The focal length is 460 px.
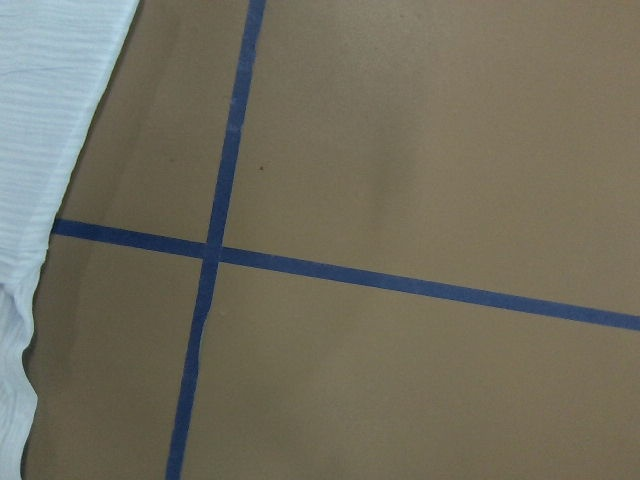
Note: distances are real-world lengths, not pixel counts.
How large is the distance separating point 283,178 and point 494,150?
0.138 meters

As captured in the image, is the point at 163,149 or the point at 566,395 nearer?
the point at 163,149

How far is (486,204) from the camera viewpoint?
0.301m

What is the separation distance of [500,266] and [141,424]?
0.250 metres

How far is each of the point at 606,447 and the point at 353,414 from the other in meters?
0.177

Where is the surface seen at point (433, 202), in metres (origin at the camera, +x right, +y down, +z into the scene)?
(0.072, -0.023, 0.298)

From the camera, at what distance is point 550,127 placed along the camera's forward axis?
0.303 m

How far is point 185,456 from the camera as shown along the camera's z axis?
11.46 inches

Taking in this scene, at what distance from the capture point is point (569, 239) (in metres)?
0.306

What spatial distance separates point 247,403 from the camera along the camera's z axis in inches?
11.54

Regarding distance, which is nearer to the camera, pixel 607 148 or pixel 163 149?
pixel 163 149

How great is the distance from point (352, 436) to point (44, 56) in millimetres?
297

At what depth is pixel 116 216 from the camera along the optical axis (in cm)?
28.2

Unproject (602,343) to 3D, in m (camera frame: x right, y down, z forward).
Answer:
(0.190, 0.071, 0.311)

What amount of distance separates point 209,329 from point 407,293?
0.128m

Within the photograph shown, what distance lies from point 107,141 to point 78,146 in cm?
1.7

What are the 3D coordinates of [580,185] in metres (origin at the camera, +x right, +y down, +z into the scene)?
(0.171, -0.035, 0.306)

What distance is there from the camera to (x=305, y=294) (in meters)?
0.294

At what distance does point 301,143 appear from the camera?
290 millimetres

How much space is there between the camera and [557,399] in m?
0.310
